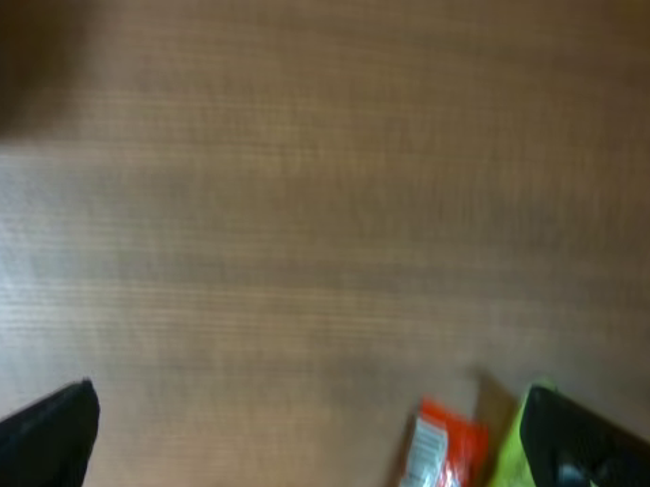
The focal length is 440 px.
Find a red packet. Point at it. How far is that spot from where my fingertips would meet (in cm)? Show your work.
Where the fingertips would meet: pixel (309, 405), depth ≈ 9.5 cm
Red packet: pixel (448, 441), depth ≈ 19.6 cm
Forward = object depth − fingertip depth = 19.6 − 9.5 = 10.1 cm
Right of the fingertips ≈ 6.2 cm
Down from the fingertips ≈ 5.3 cm
Straight-line distance = √(forward² + right² + down²) = √(10.1² + 6.2² + 5.3²) = 13.0 cm
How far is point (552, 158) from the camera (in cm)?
22.8
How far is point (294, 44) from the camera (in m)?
0.22
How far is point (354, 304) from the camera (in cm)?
20.7
